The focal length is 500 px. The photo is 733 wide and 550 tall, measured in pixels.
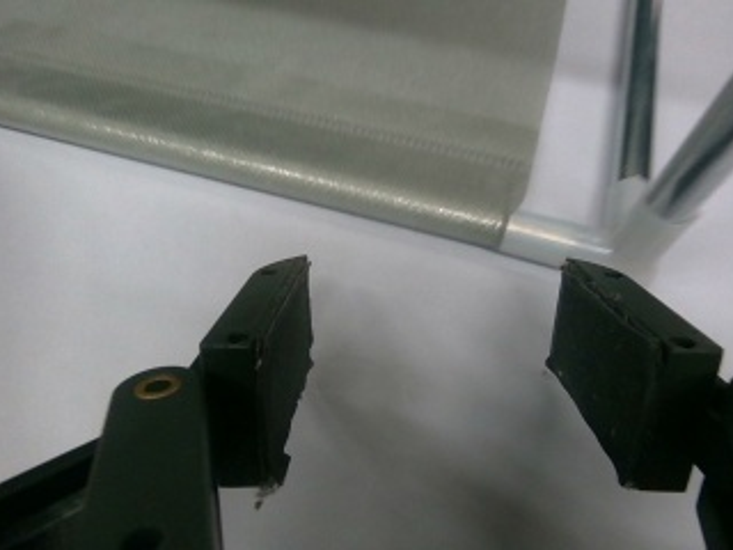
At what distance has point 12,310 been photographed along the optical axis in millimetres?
125

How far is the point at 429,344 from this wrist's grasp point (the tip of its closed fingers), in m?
0.01

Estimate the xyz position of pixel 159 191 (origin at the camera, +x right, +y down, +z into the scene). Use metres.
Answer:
(-0.059, -0.024, 0.143)

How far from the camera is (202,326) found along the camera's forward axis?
121mm

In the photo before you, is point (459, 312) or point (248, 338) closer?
point (248, 338)

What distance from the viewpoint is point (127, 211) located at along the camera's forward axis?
5.49 inches

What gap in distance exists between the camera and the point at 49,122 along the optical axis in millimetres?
152

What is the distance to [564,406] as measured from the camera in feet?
0.36

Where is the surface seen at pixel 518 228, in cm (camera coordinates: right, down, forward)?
(3.9, -1.2, 12.4)

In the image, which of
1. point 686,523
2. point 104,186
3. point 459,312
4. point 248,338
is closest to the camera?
point 248,338

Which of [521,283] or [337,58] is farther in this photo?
[337,58]

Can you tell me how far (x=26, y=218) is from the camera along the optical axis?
139 millimetres

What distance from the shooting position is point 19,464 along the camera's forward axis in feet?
0.35

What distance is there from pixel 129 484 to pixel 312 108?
12.5 centimetres

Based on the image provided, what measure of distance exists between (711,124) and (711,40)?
11.9cm

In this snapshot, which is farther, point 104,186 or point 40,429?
point 104,186

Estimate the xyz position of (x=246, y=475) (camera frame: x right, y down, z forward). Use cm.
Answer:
(-1.7, 2.8, 7.0)

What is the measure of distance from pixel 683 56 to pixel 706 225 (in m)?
0.07

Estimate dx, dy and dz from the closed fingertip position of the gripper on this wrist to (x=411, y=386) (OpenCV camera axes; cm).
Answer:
(-0.3, 1.7, 0.1)

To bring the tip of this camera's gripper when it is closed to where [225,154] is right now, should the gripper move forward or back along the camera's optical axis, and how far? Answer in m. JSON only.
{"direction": "forward", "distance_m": 0.030}

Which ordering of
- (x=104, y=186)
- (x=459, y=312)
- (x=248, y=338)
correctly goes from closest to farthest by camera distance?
(x=248, y=338)
(x=459, y=312)
(x=104, y=186)

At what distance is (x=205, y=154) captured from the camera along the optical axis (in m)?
0.14

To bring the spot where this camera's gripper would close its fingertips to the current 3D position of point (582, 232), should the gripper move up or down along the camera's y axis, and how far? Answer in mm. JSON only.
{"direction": "up", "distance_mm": 19}

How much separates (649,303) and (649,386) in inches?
0.64

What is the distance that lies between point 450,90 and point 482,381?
9.3 cm

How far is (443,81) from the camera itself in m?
0.16

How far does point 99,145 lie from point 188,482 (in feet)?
0.43
